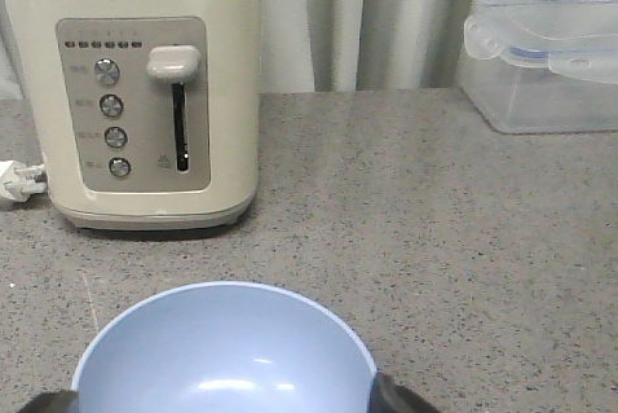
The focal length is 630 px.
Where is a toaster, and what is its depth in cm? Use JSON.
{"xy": [144, 89], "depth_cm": 37.1}
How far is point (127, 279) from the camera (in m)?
0.419
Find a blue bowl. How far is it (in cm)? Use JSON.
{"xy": [224, 391], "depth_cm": 33.6}
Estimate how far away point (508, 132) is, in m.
0.559
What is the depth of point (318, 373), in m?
0.320
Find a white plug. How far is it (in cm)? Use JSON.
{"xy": [10, 180], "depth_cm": 47.1}
